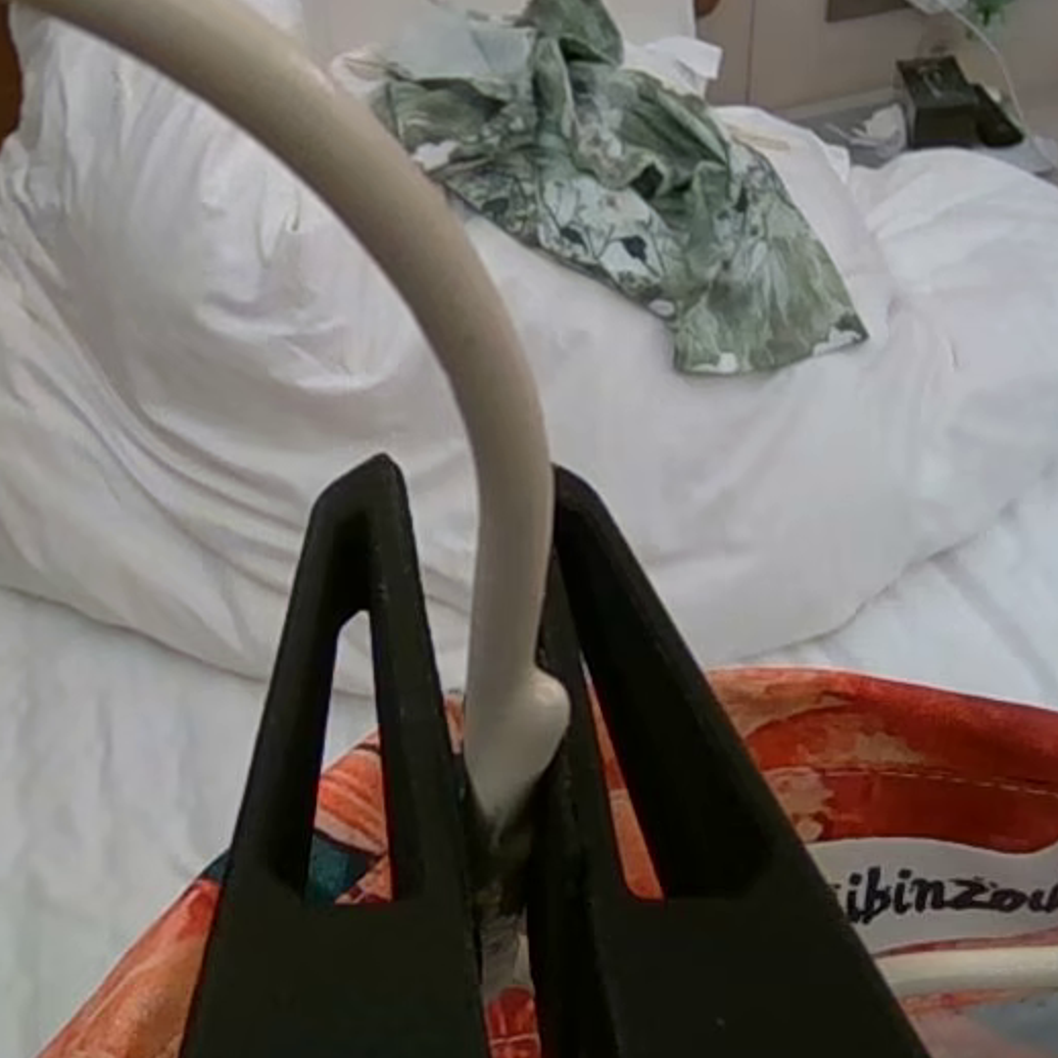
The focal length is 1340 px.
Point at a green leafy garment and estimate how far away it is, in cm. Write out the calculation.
Position in the image: (591, 158)
Opposite edges: (439, 4), (787, 363)
Size in pixels = √((787 - 439)² + (363 - 4)²) = 500 px
Real size ≈ 38.6 cm
Depth = focal length × real size / size in pixels = 1340 × 38.6 / 500 = 103.4 cm
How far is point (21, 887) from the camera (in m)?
0.957
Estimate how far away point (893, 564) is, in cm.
104.6
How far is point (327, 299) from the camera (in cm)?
93.4
